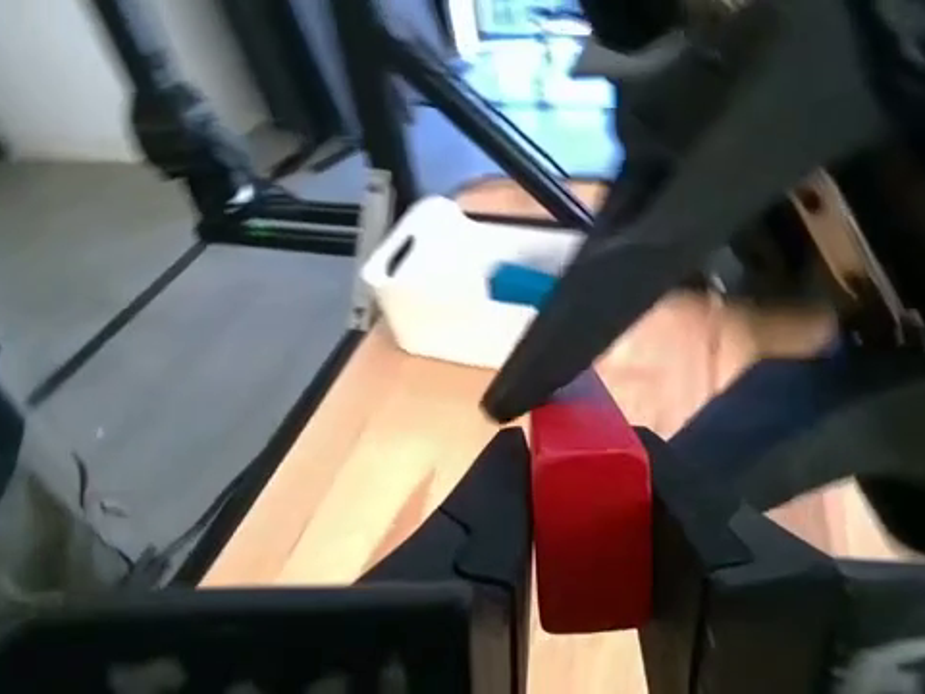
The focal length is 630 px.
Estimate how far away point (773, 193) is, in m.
0.105
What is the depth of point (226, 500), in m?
0.463
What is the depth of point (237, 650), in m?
0.036
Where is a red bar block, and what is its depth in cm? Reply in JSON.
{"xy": [590, 459], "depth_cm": 8.1}
